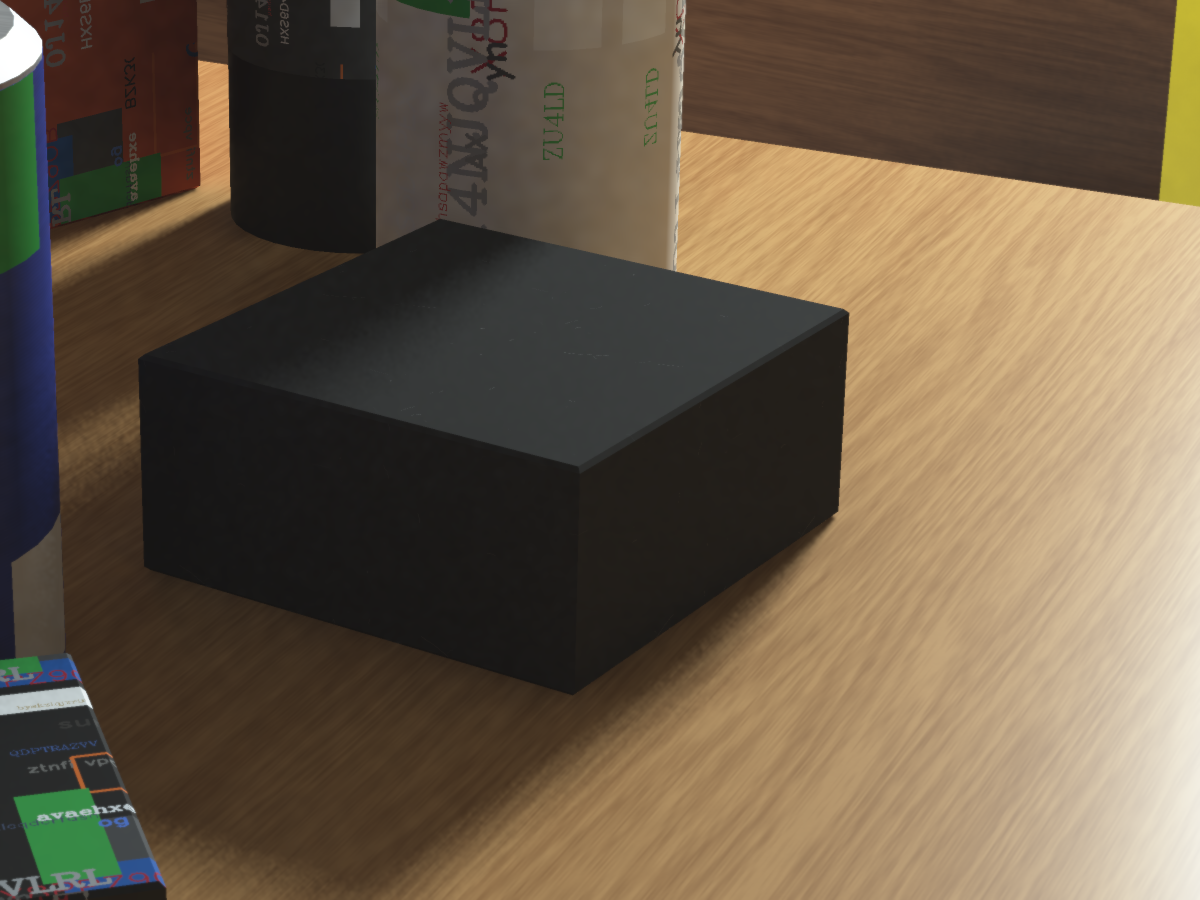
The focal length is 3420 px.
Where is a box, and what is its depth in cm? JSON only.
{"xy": [493, 448], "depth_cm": 55.0}
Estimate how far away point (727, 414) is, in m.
0.582
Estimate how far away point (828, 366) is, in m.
0.612
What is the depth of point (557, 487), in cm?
54.5
